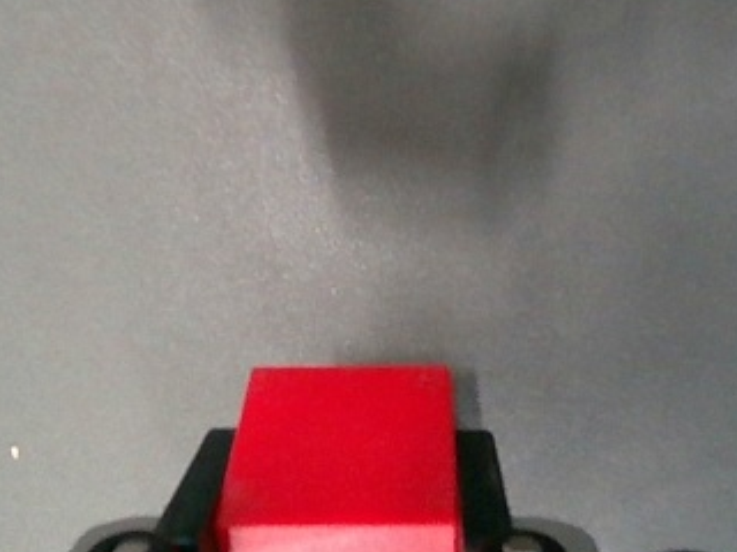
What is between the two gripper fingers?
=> A red block is between the two black gripper fingers.
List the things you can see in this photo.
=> Red block, black gripper fingers, grey surface, small pale speck
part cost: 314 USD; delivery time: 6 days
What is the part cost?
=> 314 USD
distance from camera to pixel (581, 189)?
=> 19.0 centimeters.
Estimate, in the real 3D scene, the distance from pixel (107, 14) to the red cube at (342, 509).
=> 10.4 centimeters.
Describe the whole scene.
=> A bright red block sits between two black gripper fingers at the bottom of the view. Behind it is a plain grey surface with soft, dark shadows near the top. A tiny pale speck lies on the surface at the left.
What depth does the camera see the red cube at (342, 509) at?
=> 13.1 centimeters.
